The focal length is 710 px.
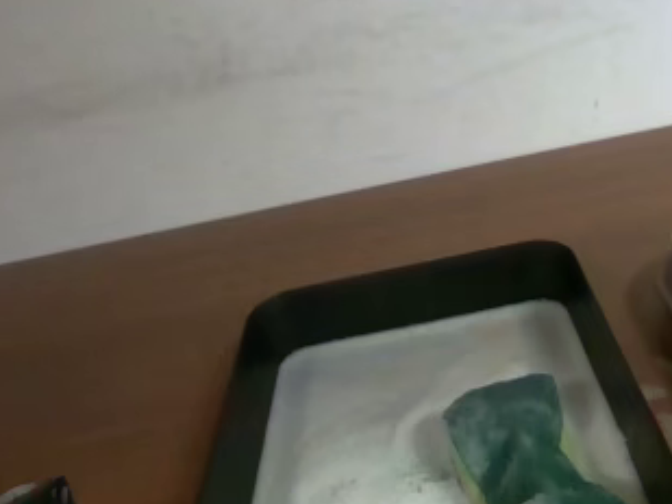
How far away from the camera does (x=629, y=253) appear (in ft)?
1.423

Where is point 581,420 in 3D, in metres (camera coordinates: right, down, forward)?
(0.115, 0.079, 0.317)

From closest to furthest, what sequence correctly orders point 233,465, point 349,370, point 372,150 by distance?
1. point 233,465
2. point 349,370
3. point 372,150

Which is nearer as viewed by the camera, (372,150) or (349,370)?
(349,370)

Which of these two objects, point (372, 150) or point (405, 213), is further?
point (372, 150)

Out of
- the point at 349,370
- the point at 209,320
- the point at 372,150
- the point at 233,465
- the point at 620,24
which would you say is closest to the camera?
the point at 233,465

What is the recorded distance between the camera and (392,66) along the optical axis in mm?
582

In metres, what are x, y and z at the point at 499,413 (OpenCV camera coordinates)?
(0.070, 0.069, 0.293)

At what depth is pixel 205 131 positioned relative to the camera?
0.621 metres

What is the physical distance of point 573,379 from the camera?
0.342 m

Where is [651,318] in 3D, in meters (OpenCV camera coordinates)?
(0.176, 0.037, 0.373)

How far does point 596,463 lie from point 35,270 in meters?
0.536

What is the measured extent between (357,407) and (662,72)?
1.312 ft

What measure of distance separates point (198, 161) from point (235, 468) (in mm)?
356

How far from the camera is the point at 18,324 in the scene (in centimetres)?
58.2

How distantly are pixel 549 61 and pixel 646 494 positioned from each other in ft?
1.307

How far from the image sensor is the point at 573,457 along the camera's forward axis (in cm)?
29.6

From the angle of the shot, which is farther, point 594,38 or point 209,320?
point 594,38

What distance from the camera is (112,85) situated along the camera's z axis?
60.9cm

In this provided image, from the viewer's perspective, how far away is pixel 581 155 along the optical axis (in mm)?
579

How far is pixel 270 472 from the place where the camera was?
0.349 meters

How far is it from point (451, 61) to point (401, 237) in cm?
15.8

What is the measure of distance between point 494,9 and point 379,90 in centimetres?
11.4
